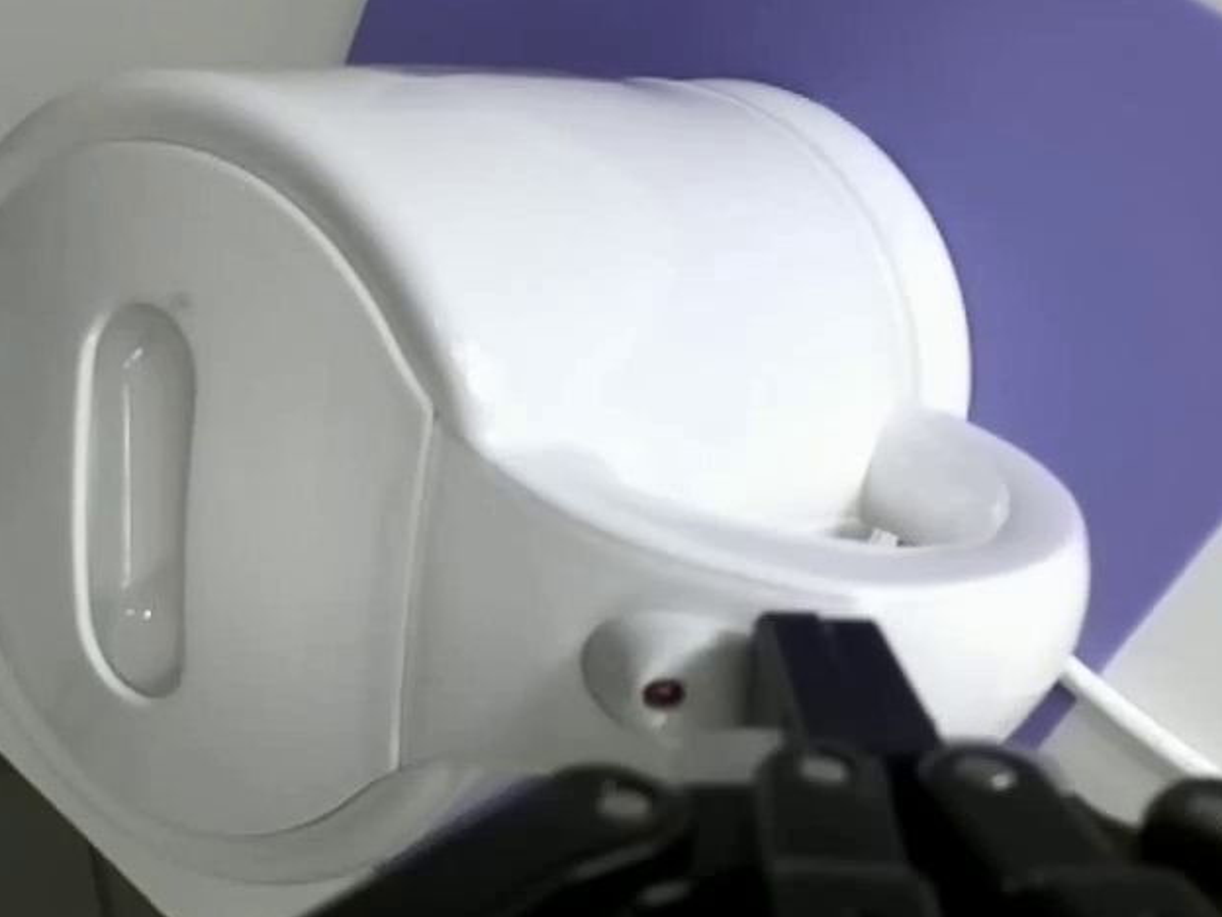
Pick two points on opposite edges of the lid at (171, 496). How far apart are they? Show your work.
Real span ≈ 10.4 cm
Endpoints: (160, 824), (183, 149)
Apparent span = sqrt((183 - 160)^2 + (824 - 149)^2) = 675 px
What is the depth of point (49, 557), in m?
0.230
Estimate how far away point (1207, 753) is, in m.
0.318
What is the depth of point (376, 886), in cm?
10.9
